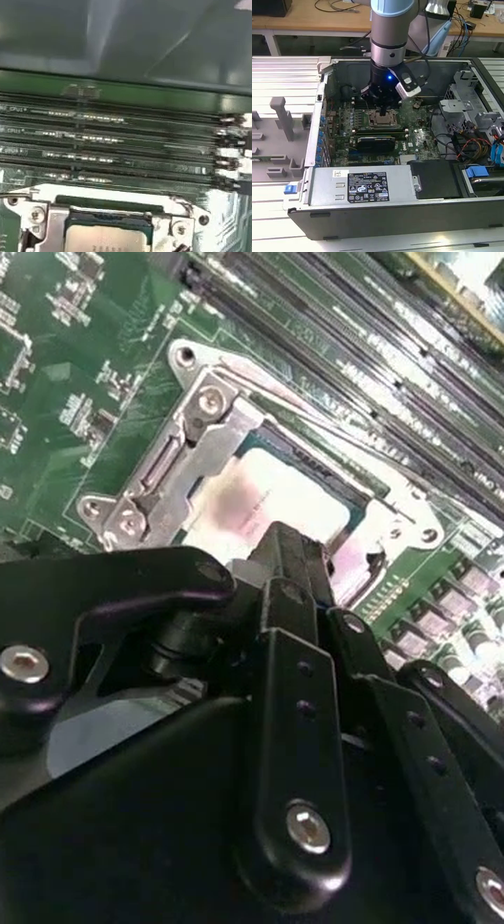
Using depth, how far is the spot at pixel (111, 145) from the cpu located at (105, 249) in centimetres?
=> ~5.0 cm
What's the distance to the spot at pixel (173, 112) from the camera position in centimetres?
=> ~19.0 cm
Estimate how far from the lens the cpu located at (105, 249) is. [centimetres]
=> ~17.7 cm
